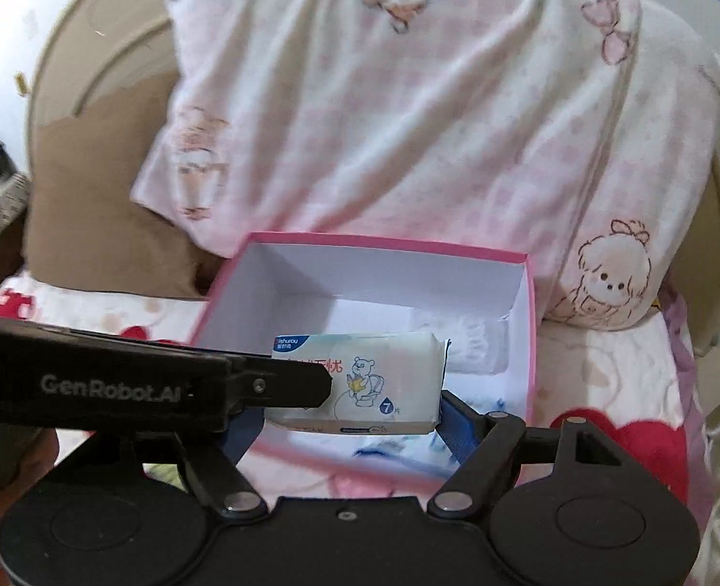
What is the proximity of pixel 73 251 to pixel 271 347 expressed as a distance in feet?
1.446

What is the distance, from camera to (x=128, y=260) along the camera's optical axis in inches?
17.87

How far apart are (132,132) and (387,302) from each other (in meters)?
0.429

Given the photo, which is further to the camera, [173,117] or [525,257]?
[173,117]

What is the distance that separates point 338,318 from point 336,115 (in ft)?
0.721

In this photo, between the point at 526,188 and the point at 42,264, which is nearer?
the point at 526,188

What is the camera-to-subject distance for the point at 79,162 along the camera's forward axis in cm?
43.9

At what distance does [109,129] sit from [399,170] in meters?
0.454

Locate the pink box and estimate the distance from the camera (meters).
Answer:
(531, 331), 0.253 meters

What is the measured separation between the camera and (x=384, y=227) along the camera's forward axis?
37.6cm

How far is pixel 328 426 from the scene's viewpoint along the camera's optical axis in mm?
124

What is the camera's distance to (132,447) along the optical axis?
65 mm

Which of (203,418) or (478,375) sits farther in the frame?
(478,375)

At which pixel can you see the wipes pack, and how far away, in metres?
(359,386), 0.129 metres

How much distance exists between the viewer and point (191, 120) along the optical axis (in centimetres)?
34.0

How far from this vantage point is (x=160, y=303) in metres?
0.463

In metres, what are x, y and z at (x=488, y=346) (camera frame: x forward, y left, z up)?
(0.334, -0.127, -0.051)

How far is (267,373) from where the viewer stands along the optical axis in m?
0.092

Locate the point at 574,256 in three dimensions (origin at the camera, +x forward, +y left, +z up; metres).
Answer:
(0.316, -0.218, 0.040)
